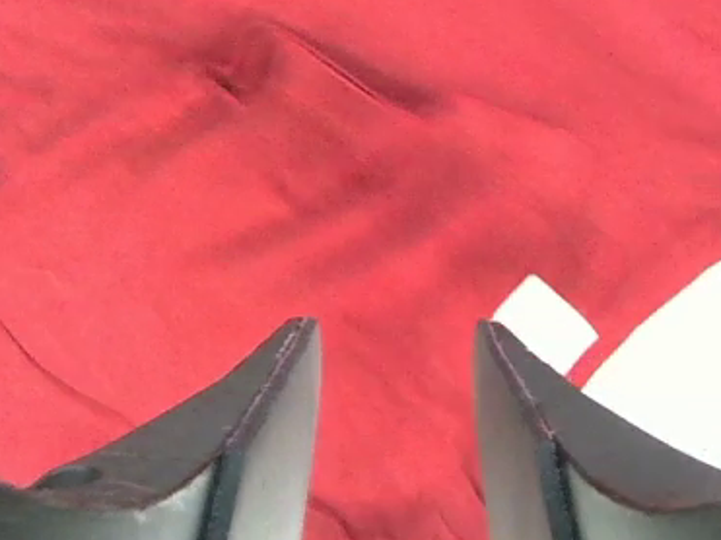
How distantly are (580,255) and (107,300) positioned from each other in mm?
175

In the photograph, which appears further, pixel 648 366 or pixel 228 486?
pixel 648 366

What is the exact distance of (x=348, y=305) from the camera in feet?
0.930

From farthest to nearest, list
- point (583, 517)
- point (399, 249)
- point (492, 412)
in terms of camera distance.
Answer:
point (399, 249) → point (492, 412) → point (583, 517)

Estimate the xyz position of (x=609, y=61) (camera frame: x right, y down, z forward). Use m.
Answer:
(0.091, -0.076, 0.271)

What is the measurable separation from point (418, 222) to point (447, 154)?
0.027 metres

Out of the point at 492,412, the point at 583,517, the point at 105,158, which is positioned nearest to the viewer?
the point at 583,517

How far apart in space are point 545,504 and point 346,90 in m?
0.202

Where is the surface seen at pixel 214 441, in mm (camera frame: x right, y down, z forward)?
(-16, 19, 88)

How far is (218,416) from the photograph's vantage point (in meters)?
0.096

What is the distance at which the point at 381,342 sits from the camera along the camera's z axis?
29.1cm

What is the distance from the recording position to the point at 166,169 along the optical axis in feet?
0.835

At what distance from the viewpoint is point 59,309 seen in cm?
26.1

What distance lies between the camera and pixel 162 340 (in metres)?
0.273

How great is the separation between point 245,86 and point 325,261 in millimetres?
67

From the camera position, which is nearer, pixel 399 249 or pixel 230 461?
pixel 230 461

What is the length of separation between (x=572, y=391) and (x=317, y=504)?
0.743ft

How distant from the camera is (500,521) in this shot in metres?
0.110

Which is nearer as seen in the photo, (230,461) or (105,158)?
(230,461)

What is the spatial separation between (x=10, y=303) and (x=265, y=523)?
19.2cm

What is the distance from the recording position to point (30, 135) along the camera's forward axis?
0.243 meters

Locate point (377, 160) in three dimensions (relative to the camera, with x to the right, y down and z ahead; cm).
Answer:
(0.6, -3.9, 26.8)

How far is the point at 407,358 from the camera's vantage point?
0.969ft
